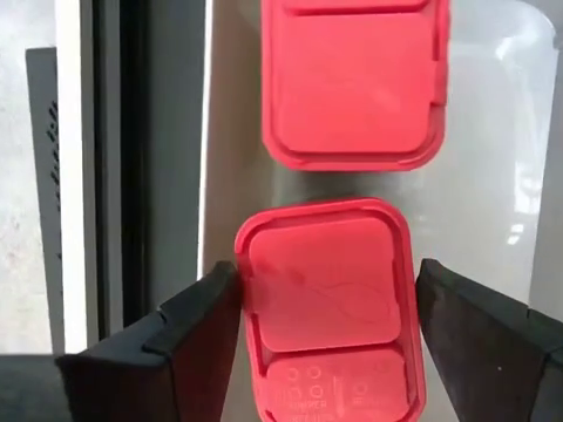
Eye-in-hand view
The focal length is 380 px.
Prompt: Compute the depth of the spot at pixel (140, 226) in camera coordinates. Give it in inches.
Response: Approx. 7.2 in.

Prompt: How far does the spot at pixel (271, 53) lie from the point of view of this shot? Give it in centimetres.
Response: Approx. 8.8 cm.

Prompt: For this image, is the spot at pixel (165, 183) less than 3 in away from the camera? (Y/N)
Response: N.

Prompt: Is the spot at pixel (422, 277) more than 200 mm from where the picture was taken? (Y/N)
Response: N.

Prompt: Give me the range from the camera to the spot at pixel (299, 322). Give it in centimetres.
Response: Approx. 9.7 cm.

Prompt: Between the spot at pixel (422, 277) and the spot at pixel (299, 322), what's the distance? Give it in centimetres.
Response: Approx. 3.4 cm.

